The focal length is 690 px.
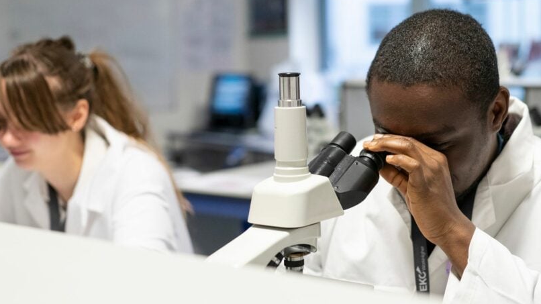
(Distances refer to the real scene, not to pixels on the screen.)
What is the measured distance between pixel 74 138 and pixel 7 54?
2771mm

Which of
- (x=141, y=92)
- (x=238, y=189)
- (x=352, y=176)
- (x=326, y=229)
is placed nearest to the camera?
(x=352, y=176)

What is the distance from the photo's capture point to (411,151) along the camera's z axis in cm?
96

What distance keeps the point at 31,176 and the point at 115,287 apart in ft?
5.35

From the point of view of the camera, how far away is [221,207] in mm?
2898

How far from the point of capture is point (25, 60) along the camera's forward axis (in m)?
1.80

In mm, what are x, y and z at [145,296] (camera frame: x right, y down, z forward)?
(-75, 86, 412)

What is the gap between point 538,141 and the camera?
3.91 feet

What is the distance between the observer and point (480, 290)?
3.09ft

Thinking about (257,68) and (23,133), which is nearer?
(23,133)

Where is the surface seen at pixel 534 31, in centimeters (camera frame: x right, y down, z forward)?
(187, -86, 484)

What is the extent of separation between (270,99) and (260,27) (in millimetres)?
916

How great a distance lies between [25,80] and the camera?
5.79 ft

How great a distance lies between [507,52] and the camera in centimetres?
361

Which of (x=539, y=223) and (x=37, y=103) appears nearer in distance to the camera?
(x=539, y=223)

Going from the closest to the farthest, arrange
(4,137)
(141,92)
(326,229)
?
(326,229), (4,137), (141,92)

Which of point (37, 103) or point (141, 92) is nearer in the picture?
point (37, 103)

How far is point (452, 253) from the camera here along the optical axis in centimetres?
98

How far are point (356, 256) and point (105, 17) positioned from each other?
409 centimetres

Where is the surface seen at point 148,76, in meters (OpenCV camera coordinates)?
(-0.93, -0.57, 5.26)

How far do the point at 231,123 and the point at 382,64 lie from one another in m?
4.39

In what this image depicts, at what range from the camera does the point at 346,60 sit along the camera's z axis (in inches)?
229

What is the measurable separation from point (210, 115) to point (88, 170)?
3789 mm
